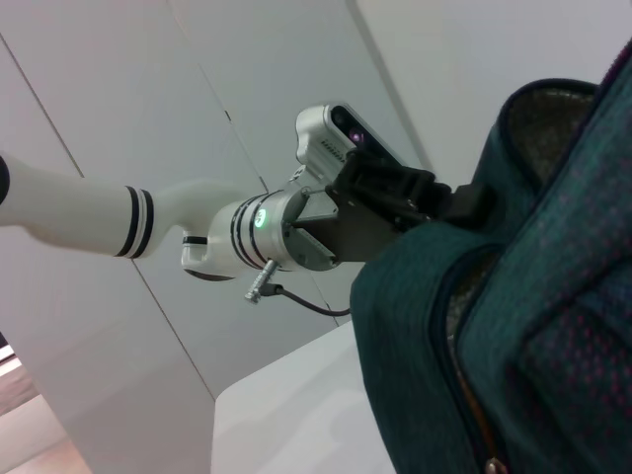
The distance between the lens and pixel (111, 118) is 1.37 metres.
By my estimate, pixel (32, 339) is 1.34 metres from the camera.
In this image, the depth of pixel (25, 121) is roughly 1.35 metres.
The z-distance from the camera to pixel (257, 126) is 1.39 metres.
The photo places pixel (391, 115) at a depth of 1.40 metres.
Pixel (107, 36) has a depth from the camera of 1.35 metres.
From pixel (107, 36) to pixel (391, 115) it is 0.67 metres.
Straight-line distance, pixel (257, 126) to pixel (32, 339): 0.69 metres.
